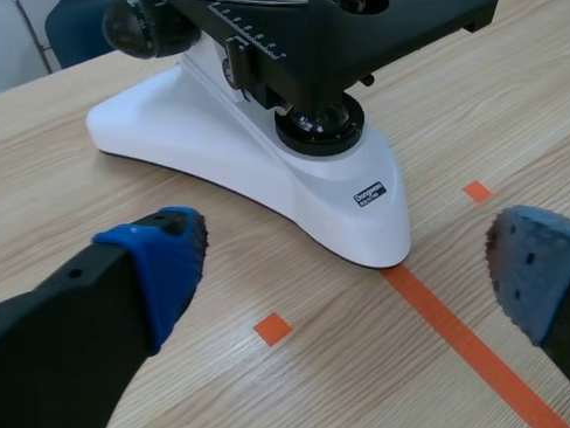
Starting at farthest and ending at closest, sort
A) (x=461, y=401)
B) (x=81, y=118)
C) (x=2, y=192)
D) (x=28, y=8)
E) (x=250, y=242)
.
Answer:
(x=28, y=8), (x=81, y=118), (x=2, y=192), (x=250, y=242), (x=461, y=401)

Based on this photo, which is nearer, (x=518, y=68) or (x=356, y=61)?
(x=356, y=61)

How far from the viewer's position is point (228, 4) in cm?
24.4

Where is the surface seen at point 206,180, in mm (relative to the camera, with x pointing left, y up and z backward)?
(66, 28, -392)

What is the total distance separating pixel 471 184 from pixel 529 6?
334 millimetres

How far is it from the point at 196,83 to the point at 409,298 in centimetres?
24.1

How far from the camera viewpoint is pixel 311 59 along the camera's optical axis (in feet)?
0.700

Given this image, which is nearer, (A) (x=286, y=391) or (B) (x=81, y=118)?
(A) (x=286, y=391)

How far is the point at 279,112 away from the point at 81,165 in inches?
7.97

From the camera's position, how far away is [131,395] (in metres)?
0.294

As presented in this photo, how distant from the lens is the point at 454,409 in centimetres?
28.1

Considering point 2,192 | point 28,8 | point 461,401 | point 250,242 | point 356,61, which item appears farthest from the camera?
point 28,8

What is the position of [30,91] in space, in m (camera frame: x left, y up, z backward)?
(0.262, 0.126, -0.490)

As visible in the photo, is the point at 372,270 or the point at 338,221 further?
the point at 372,270

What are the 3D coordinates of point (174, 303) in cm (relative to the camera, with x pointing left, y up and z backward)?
(2.5, -2.1, -10.6)

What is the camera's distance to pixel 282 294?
33.6cm

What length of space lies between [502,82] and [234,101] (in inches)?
11.98

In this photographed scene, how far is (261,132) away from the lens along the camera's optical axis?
0.337 metres

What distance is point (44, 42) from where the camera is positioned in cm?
112.0

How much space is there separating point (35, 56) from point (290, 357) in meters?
1.140

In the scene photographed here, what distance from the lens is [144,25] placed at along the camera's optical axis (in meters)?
0.318

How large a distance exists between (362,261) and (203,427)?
15.3cm

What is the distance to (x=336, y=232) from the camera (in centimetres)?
32.1
